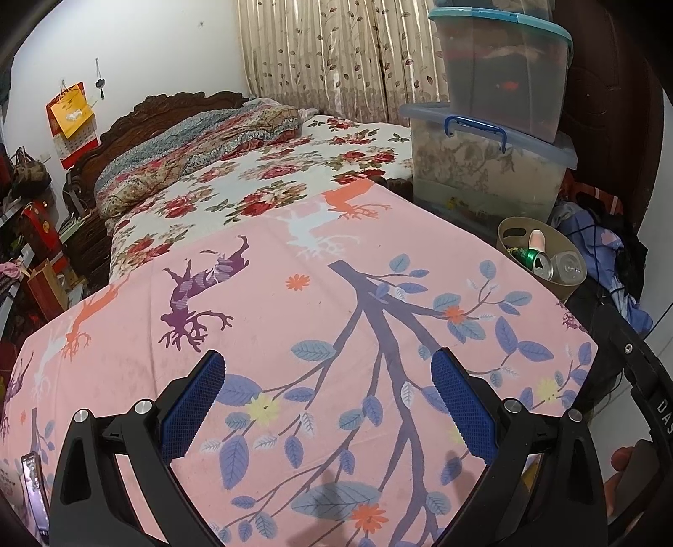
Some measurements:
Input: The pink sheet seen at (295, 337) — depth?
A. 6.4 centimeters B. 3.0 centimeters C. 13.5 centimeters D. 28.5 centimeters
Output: D
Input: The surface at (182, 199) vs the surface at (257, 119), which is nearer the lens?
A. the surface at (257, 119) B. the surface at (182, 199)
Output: B
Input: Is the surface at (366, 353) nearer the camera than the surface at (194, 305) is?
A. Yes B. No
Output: A
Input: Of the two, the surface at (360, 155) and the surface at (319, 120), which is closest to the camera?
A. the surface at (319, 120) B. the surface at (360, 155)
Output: B
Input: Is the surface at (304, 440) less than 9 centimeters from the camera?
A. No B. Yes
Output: A
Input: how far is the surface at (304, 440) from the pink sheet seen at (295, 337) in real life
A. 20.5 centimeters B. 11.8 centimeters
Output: B
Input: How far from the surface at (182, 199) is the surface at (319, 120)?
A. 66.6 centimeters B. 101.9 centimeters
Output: B
